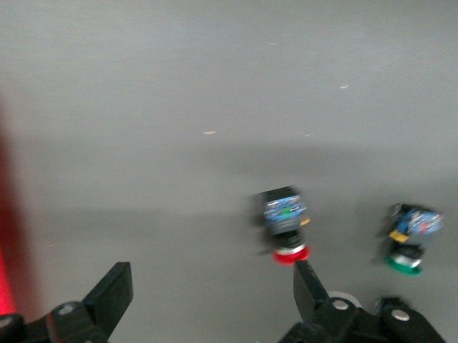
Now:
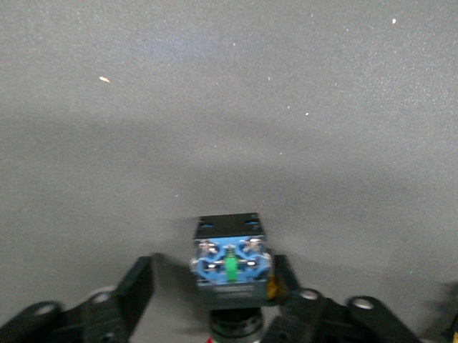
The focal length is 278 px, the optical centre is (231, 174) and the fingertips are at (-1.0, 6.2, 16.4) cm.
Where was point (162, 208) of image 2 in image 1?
[241, 191]
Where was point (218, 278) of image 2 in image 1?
[278, 218]
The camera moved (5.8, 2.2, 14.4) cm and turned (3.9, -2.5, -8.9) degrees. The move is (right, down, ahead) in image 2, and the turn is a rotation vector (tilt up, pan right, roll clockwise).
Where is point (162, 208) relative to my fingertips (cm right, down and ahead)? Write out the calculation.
Same point in image 1: (241, 191)
Lens distortion: small
Corrected for the turn = (241, 191) rotated by (-3.9, 2.5, 8.9) degrees = (249, 212)
Parallax in x = 249 - 162 = 87 px
Pixels from centre = 249 - 231 = 18 px
Depth = (focal length · move right - pixels from centre · move ahead) / parallax = (278 · 5.8 - 18 · 14.4) / 87 = (1612.4 - 259.2) / 87 = 1353.2 / 87 = 15.6 cm
Right of the camera = (x - centre x) · depth / focal length = (162 - 231) · 15.6 / 278 = -3.9 cm
Down from the camera = (y - centre y) · depth / focal length = (208 - 174) · 15.6 / 278 = 1.9 cm
From the fingertips = (right, down, depth) - fingertips = (-3.9, 1.9, 15.6) - (-1.0, 6.2, 16.4) = (-2.9, -4.3, -0.8) cm
Is that point where the fingertips would close? no
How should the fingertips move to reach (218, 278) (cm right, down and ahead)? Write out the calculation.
Same point in image 1: (278, 218)
Lens distortion: small
Corrected for the turn = (278, 218) rotated by (-3.9, 2.5, 8.9) degrees = (282, 246)
Parallax in x = 282 - 218 = 64 px
Pixels from centre = 282 - 231 = 51 px
Depth = (focal length · move right - pixels from centre · move ahead) / parallax = (278 · 5.8 - 51 · 14.4) / 64 = (1612.4 - 734.4) / 64 = 878 / 64 = 13.7 cm
Right of the camera = (x - centre x) · depth / focal length = (218 - 231) · 13.7 / 278 = -0.6 cm
Down from the camera = (y - centre y) · depth / focal length = (278 - 174) · 13.7 / 278 = 5.1 cm
From the fingertips = (right, down, depth) - fingertips = (-0.6, 5.1, 13.7) - (-1.0, 6.2, 16.4) = (0.4, -1.1, -2.7) cm
Is that point where the fingertips would close? maybe
